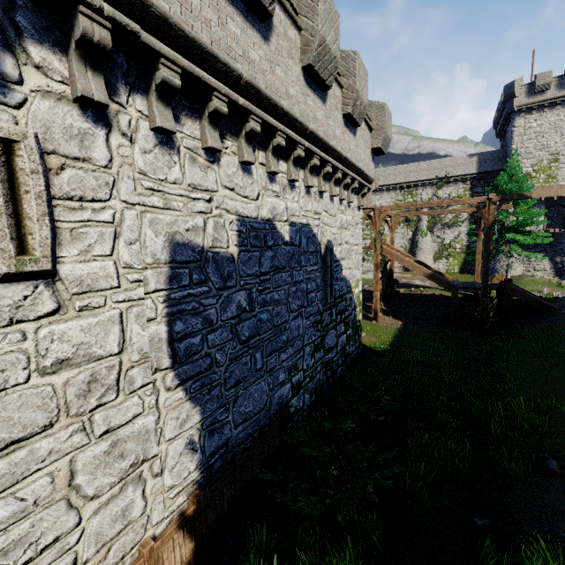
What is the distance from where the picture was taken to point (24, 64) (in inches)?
113

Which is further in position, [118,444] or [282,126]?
[282,126]

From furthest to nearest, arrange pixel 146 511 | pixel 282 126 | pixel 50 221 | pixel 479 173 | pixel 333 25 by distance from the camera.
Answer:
pixel 479 173 → pixel 333 25 → pixel 282 126 → pixel 146 511 → pixel 50 221

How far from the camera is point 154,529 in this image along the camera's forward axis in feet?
14.4

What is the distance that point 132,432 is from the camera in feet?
13.2

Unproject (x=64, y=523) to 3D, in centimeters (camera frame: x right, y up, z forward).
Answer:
(-258, -285, 334)

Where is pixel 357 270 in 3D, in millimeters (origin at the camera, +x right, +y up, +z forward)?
(3617, 571, 13539)

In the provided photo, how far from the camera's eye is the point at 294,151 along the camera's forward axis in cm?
729

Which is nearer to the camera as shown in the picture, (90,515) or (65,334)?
(65,334)

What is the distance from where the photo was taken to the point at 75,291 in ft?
11.0

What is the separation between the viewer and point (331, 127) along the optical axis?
869cm

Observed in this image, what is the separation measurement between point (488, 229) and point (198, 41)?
57.3 ft

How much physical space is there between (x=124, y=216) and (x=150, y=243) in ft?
1.68

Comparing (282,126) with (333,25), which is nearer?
(282,126)

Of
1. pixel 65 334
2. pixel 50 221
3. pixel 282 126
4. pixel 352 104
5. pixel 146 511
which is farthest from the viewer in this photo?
pixel 352 104

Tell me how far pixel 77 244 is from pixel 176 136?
91.1 inches

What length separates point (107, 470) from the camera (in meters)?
3.75

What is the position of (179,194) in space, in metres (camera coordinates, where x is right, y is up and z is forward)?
(-1.67, 1.43, 4.60)

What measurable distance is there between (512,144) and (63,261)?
46.0 metres

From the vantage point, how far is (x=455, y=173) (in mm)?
39125

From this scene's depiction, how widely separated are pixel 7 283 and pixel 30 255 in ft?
1.12

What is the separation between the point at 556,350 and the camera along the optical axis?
11.9 meters

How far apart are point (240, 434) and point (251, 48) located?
7.77 metres
